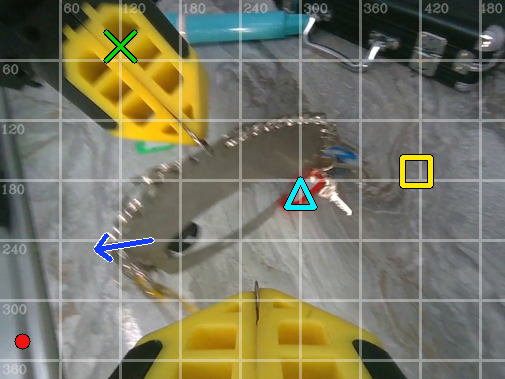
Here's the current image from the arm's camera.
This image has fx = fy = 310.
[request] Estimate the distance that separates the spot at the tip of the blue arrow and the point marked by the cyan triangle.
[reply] 7.5 in.
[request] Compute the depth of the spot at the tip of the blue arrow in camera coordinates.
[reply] 11.0 in.
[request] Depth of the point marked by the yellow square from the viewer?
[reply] 10.8 in.
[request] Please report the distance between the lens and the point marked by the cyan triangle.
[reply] 10.6 in.
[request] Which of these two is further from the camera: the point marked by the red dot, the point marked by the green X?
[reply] The point marked by the red dot.
